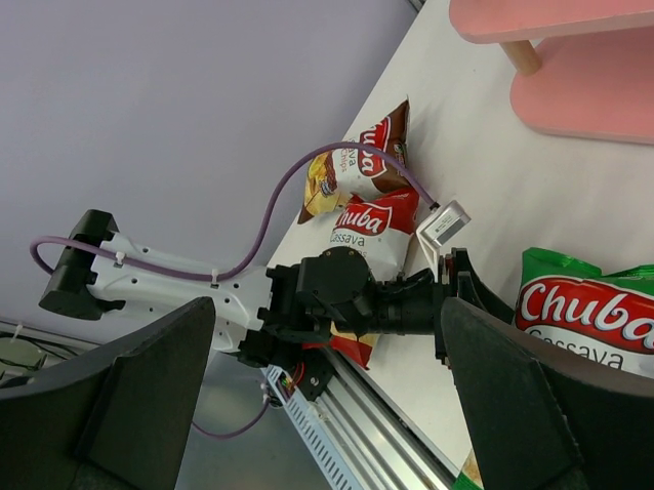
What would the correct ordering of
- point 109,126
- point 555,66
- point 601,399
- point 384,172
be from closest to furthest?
point 601,399
point 555,66
point 384,172
point 109,126

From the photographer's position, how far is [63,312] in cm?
42.4

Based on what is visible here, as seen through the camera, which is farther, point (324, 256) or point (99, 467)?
point (324, 256)

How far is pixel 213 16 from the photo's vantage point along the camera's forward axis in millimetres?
748

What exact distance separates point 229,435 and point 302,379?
212 millimetres

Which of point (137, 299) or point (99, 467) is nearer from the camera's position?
point (99, 467)

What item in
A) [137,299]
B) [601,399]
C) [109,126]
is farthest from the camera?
[109,126]

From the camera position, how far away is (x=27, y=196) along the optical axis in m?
0.710

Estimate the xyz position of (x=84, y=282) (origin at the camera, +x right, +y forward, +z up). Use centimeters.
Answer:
(-23.9, 39.4, -3.7)

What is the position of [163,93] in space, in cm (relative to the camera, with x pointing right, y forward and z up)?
(-30.7, 75.3, 28.3)

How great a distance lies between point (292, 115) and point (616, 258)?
676 mm

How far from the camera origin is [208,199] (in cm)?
86.0

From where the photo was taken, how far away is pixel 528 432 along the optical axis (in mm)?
83

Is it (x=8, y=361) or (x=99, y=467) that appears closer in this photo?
(x=99, y=467)

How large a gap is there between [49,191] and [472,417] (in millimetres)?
827

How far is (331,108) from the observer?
0.922 m

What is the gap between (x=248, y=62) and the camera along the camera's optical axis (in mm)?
802

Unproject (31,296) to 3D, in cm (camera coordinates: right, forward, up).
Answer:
(-56.8, 76.5, -9.9)

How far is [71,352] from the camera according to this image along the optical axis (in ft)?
2.681

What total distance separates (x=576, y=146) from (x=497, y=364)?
0.501 meters

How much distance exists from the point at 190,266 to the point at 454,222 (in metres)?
0.272

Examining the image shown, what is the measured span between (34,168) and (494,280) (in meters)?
0.771

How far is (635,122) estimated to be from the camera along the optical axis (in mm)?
428
